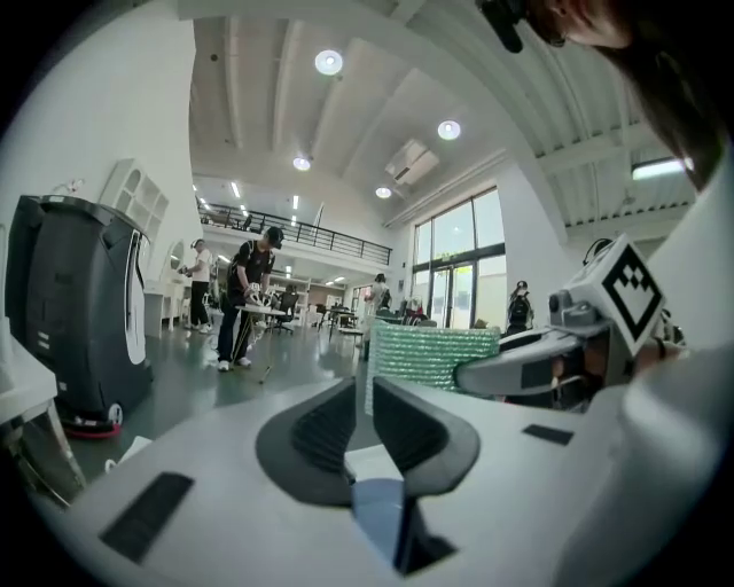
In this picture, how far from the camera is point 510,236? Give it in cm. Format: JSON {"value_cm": 279.4}
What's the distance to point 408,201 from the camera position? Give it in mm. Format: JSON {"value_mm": 5606}
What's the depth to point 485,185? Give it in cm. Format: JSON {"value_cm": 330.1}
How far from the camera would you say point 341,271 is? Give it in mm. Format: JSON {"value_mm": 6411}
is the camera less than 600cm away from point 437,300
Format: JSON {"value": true}
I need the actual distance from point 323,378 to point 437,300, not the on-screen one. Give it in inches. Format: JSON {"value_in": 164.2}
